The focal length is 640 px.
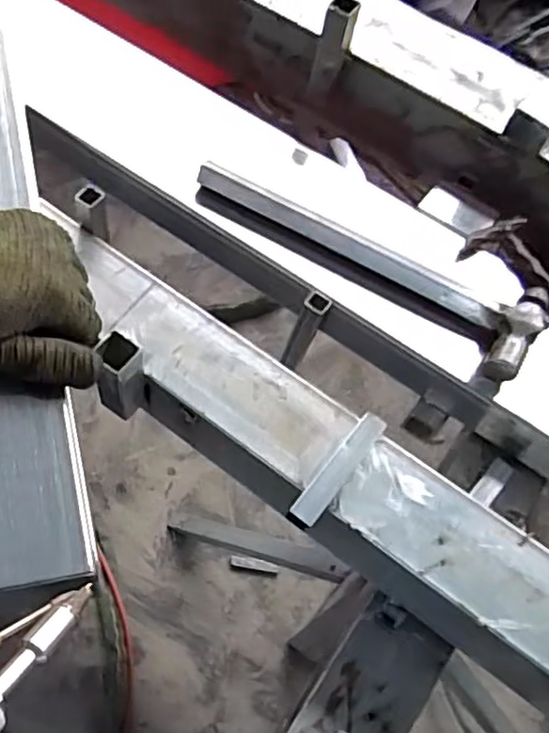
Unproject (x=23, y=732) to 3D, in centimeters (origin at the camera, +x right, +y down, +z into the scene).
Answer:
(-44.0, 64.8, 99.4)

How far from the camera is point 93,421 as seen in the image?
124.6 cm

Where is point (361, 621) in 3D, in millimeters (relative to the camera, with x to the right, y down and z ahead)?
(72, 226, 556)

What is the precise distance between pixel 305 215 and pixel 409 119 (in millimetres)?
180

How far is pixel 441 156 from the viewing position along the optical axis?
0.760 meters

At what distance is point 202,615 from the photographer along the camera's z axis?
1118mm

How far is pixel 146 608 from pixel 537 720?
2.255ft

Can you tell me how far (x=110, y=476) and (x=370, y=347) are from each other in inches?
28.88

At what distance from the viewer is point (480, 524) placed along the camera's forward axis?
0.503 meters

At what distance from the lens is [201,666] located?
3.543 ft

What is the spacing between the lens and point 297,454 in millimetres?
512

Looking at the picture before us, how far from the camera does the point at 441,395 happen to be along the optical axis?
0.640 meters

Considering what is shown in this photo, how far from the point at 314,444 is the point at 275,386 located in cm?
5.8

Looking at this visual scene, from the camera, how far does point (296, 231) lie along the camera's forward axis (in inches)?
25.43

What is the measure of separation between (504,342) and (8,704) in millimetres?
1037

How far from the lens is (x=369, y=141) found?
800mm

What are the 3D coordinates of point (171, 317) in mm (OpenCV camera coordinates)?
(-93, -38, 556)

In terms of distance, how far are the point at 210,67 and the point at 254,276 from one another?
13.56 inches

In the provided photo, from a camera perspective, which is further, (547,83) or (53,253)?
(547,83)
